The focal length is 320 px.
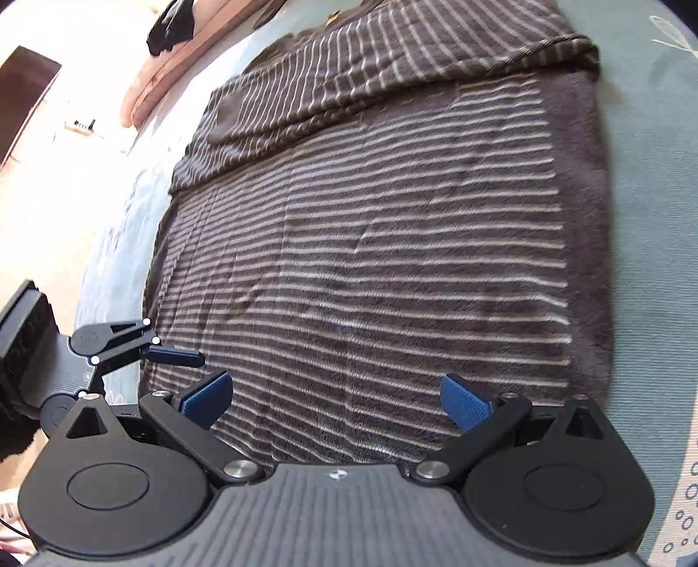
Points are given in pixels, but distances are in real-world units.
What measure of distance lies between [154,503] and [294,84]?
0.394 m

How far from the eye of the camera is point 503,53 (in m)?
0.158

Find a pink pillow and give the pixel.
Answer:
(174, 57)

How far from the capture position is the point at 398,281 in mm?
188

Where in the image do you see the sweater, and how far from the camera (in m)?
[392, 244], 0.196 m

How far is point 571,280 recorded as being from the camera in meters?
0.125

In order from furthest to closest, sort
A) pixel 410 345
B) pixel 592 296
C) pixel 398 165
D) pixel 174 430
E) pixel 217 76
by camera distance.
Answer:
1. pixel 217 76
2. pixel 398 165
3. pixel 410 345
4. pixel 592 296
5. pixel 174 430

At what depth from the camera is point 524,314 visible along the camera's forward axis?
13.8 cm

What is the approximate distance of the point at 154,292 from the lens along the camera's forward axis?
406 millimetres

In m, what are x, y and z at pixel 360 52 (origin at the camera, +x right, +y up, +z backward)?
(0.023, 0.248, -0.257)

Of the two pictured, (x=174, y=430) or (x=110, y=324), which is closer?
(x=174, y=430)

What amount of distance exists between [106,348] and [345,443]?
8.53 inches

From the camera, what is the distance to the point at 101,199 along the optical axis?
1.401m

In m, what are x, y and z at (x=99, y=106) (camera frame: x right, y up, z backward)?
(-1.390, 1.126, -1.261)

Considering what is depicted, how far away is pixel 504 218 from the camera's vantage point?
0.154 metres

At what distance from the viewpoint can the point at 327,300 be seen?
21.8cm

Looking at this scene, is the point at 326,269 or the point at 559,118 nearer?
the point at 559,118

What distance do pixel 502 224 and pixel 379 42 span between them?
9.19 inches

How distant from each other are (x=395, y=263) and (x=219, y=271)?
0.194m
